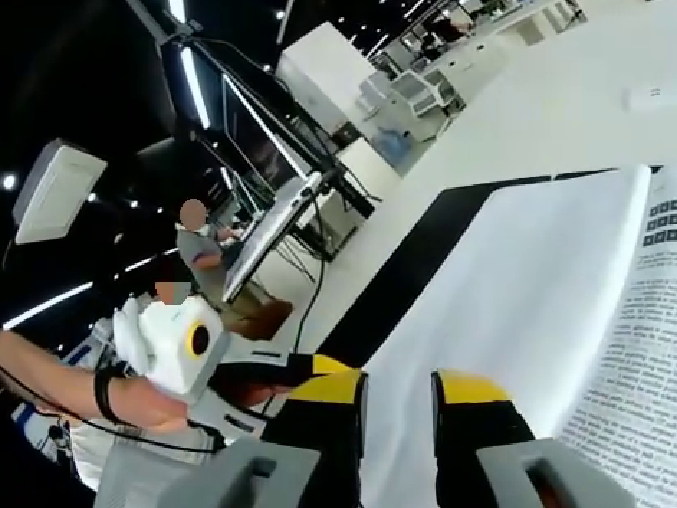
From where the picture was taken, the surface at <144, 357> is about 18 centimetres away.
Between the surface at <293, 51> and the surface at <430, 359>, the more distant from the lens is the surface at <293, 51>.
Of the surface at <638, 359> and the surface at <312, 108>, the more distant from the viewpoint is the surface at <312, 108>.
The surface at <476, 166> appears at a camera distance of 37 centimetres.
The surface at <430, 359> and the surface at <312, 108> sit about 484 centimetres from each other.
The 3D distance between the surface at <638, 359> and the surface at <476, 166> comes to 34 centimetres.
